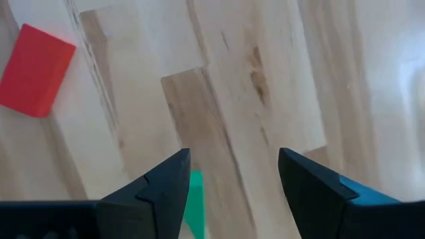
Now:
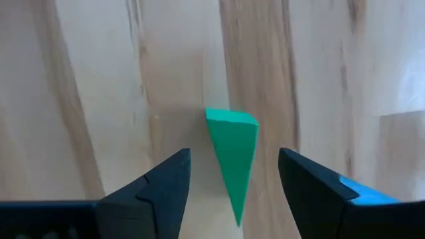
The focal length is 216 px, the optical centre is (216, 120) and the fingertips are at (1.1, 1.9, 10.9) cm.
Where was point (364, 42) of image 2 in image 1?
[273, 109]
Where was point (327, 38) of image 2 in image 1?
[246, 111]
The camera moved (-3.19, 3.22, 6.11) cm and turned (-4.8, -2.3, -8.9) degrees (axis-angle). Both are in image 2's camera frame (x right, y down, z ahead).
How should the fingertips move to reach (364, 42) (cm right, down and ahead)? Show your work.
Match in image 1: (273, 109)
Lens distortion: small
Without the rotation = (273, 109) rotated by (4.8, 2.3, 8.9) degrees = (285, 100)
Disparity in x = 285 - 364 = -79 px
Pixels from centre = 285 - 216 = 69 px
Depth = (focal length * move right - pixels from centre * move ahead) / disparity = (216 * (-3.19) - 69 * 6.11) / (-79) = (-689.04 - 421.59) / (-79) = -1110.63 / (-79) = 14.1 cm
Right of the camera: about 9.8 cm
Down from the camera: about -5.2 cm
Offset = (right, down, depth) - fingertips = (9.8, -5.2, 14.1) - (1.1, 1.9, 10.9) = (8.7, -7.1, 3.2) cm
Between the fingers? no
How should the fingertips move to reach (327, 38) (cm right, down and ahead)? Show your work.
Match in image 1: (246, 111)
Lens distortion: small
Without the rotation = (246, 111) rotated by (4.8, 2.3, 8.9) degrees = (258, 98)
Disparity in x = 258 - 327 = -69 px
Pixels from centre = 258 - 216 = 42 px
Depth = (focal length * move right - pixels from centre * move ahead) / disparity = (216 * (-3.19) - 42 * 6.11) / (-69) = (-689.04 - 256.62) / (-69) = -945.66 / (-69) = 13.7 cm
Right of the camera = (x - centre x) * depth / focal length = (327 - 216) * 13.7 / 216 = 7.0 cm
Down from the camera = (y - centre y) * depth / focal length = (38 - 120) * 13.7 / 216 = -5.2 cm
Offset = (right, down, depth) - fingertips = (7.0, -5.2, 13.7) - (1.1, 1.9, 10.9) = (5.9, -7.1, 2.8) cm
Between the fingers? no
